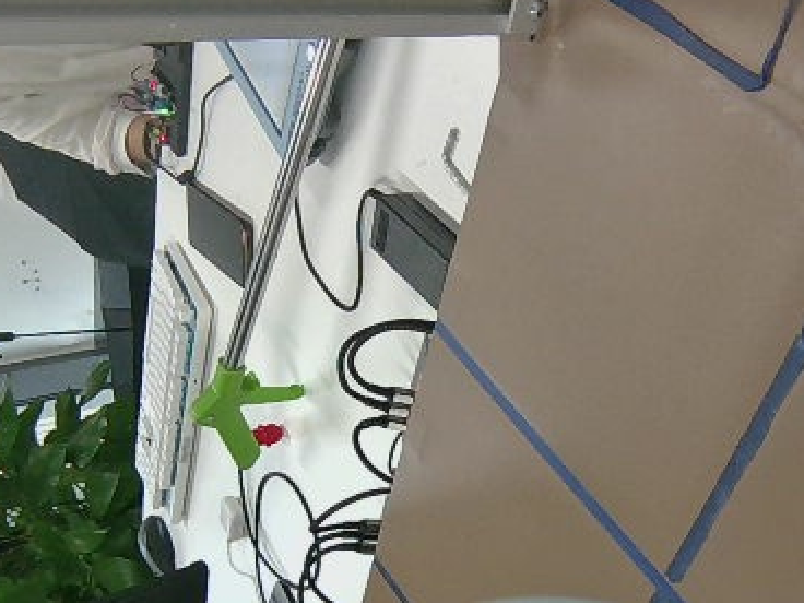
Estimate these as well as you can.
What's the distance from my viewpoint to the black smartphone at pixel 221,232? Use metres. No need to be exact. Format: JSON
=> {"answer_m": 1.10}
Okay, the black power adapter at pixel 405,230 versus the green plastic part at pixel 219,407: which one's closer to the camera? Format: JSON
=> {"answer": "black power adapter"}
